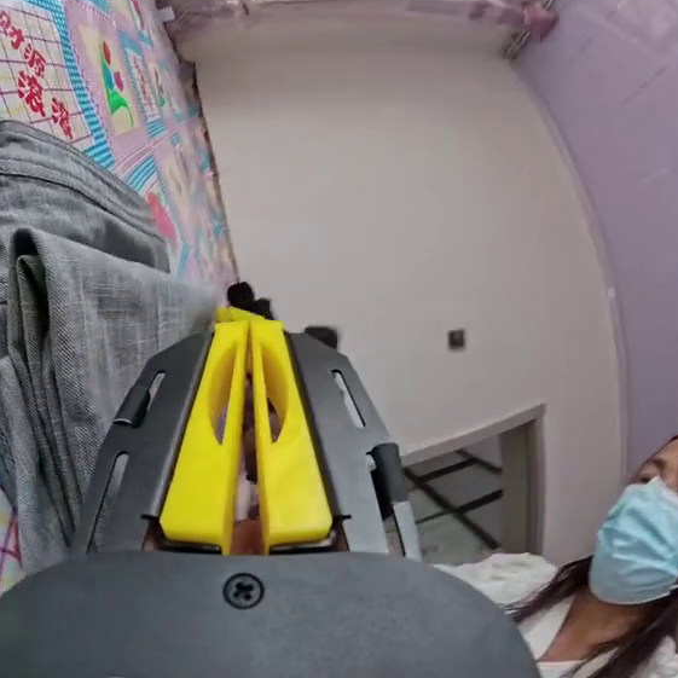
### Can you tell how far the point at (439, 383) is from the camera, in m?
1.51

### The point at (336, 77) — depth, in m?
1.39

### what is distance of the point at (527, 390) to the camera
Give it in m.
1.60

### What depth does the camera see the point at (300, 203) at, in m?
1.40

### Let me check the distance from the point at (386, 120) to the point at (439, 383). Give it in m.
1.24

